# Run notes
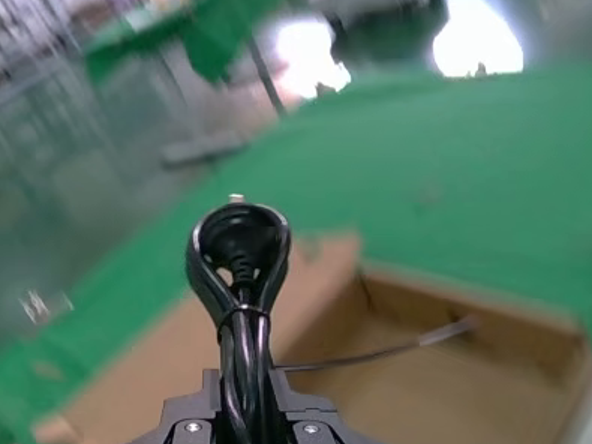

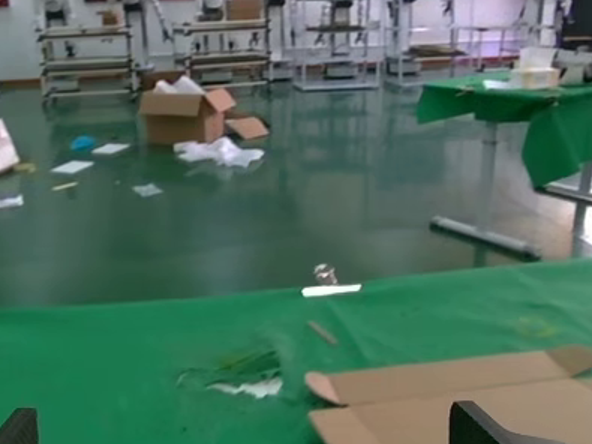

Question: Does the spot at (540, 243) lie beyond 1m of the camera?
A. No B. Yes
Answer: B

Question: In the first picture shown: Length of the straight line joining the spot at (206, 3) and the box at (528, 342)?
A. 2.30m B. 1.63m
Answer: A

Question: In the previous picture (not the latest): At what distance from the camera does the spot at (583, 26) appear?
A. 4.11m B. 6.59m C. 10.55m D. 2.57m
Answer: D

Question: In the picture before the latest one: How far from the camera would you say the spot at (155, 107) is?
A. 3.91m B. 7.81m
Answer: A

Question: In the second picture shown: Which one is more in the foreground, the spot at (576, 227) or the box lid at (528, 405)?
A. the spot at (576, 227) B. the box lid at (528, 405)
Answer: B

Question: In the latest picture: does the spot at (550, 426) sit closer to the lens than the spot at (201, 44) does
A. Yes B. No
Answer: A

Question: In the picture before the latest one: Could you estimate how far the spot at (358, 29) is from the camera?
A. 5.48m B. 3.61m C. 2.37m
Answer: B

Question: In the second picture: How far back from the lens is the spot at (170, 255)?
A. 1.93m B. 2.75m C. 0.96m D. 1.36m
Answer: B

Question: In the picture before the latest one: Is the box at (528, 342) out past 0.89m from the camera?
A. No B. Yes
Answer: A

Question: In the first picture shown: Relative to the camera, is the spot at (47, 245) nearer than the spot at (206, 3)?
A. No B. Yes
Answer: A

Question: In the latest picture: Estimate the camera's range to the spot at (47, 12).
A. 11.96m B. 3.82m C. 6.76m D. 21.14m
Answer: C

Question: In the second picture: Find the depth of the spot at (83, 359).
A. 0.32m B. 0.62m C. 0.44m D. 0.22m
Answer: B

